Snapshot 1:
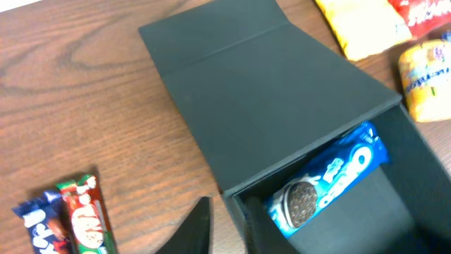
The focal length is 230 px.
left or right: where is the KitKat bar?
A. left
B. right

A. left

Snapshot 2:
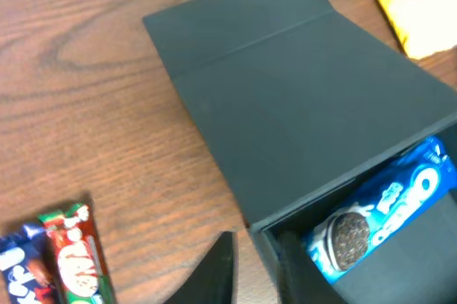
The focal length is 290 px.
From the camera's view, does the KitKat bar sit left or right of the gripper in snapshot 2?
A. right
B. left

B. left

